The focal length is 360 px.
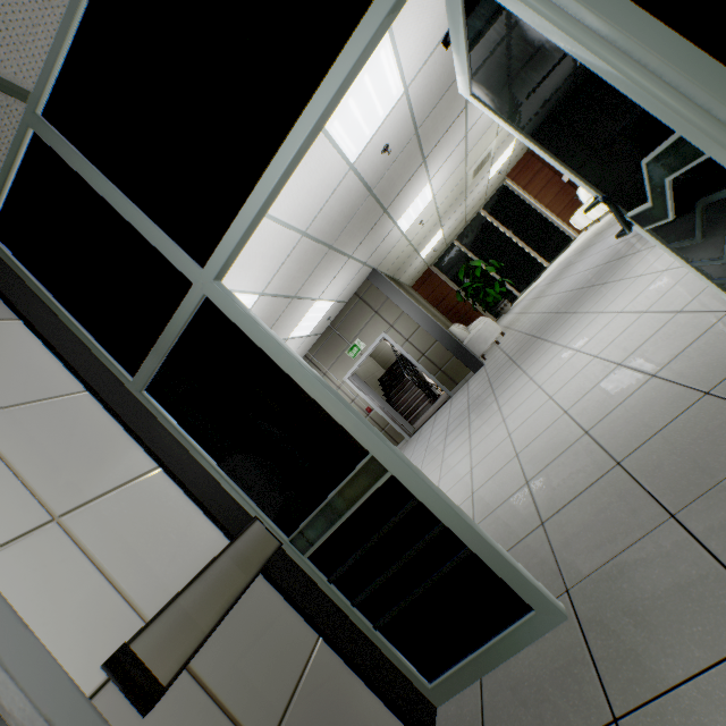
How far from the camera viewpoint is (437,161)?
659 centimetres

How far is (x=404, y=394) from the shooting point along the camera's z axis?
37.8ft

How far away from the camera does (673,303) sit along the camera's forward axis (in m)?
2.67

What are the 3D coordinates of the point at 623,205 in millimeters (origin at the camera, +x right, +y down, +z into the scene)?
(1369, -826, 1909)

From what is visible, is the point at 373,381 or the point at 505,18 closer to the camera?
the point at 505,18

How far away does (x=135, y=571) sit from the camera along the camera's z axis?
125cm

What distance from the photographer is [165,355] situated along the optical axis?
5.72 feet

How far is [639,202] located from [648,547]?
5.06 feet

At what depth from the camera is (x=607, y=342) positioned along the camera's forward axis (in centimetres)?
315

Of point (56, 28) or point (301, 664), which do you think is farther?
point (56, 28)

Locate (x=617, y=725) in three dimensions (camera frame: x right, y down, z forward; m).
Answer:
(0.70, 1.00, 1.00)

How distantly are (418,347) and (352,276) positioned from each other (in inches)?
87.3

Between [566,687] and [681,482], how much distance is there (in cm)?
87

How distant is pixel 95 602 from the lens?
112cm

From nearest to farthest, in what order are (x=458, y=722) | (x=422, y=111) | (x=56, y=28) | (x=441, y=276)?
(x=458, y=722) < (x=56, y=28) < (x=422, y=111) < (x=441, y=276)

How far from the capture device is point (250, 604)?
1430 mm

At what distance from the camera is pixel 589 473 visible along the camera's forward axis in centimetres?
196

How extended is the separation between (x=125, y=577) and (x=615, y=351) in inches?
132

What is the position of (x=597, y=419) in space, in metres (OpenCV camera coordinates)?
(1.49, 0.36, 2.32)

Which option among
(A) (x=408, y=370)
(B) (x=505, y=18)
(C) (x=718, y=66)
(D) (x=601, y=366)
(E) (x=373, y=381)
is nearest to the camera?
(C) (x=718, y=66)

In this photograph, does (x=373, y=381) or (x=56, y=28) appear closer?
(x=56, y=28)

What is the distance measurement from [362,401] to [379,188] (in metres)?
4.89

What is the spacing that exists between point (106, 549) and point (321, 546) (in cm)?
84
